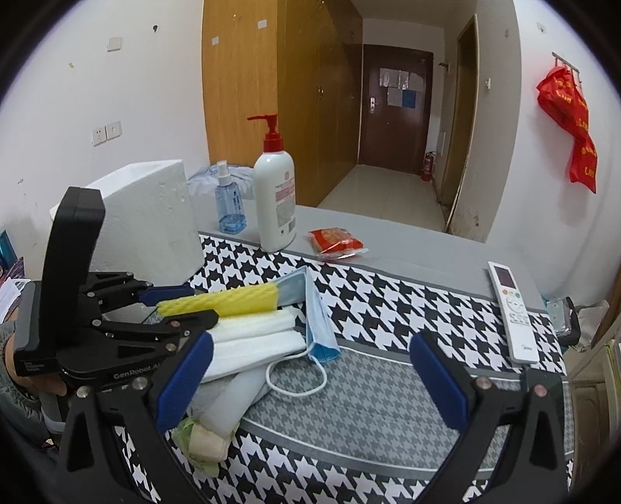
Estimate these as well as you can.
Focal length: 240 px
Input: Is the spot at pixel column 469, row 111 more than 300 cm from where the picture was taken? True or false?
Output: False
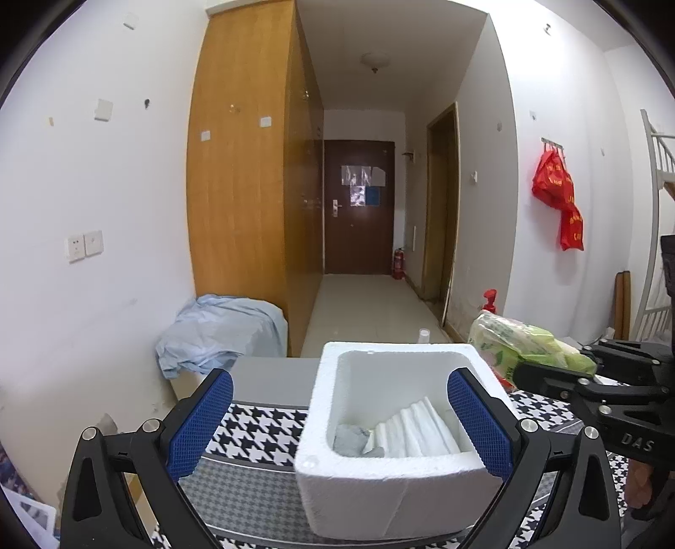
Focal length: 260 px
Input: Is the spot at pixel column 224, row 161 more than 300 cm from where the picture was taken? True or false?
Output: False
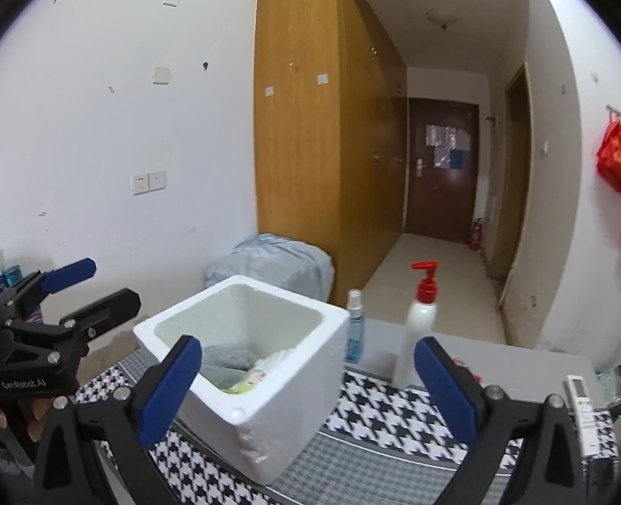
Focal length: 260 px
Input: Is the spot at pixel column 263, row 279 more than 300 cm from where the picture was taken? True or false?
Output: False
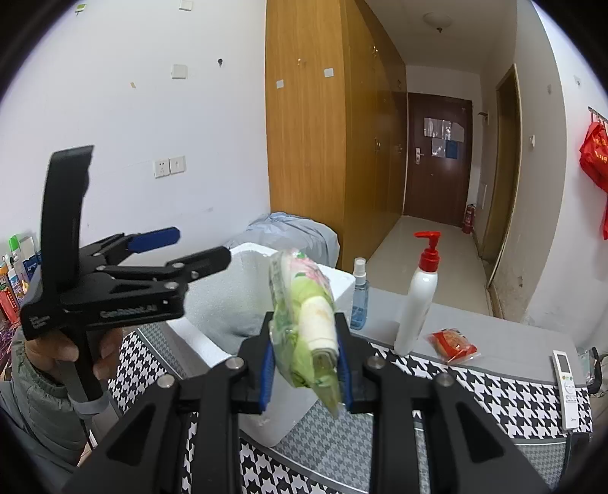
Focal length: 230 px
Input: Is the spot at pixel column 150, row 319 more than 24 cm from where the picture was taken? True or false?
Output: False
